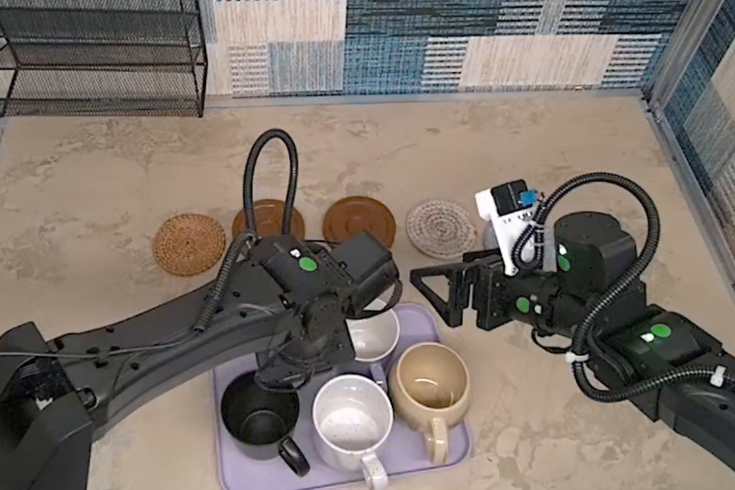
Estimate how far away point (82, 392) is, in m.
0.451
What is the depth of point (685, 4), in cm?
112.3
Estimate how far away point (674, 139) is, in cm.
122.3
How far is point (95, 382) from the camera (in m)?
0.458
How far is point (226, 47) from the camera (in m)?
1.183
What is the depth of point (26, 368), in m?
0.488
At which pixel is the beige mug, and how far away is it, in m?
(430, 381), 0.893 m
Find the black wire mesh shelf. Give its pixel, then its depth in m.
(53, 6), 1.111 m
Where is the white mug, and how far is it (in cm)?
(352, 415), 86.6 cm
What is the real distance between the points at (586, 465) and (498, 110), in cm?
58.7
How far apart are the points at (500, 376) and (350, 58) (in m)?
0.574
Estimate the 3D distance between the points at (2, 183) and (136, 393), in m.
0.749
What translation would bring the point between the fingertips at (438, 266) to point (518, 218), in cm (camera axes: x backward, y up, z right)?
9.2, 6.2, 6.2
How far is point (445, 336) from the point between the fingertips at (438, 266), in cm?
18.2
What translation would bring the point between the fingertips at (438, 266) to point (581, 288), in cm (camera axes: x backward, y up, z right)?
17.0, 0.4, 9.4
